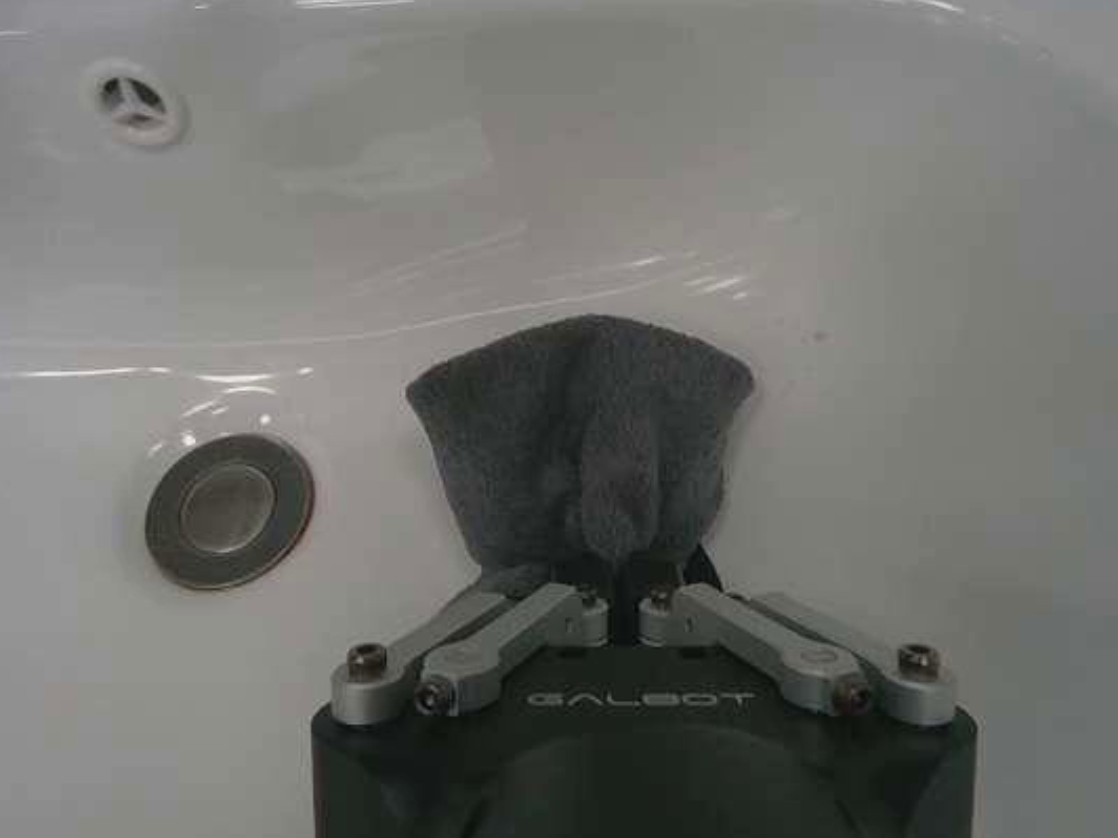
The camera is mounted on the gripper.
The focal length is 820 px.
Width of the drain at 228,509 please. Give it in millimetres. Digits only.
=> 59
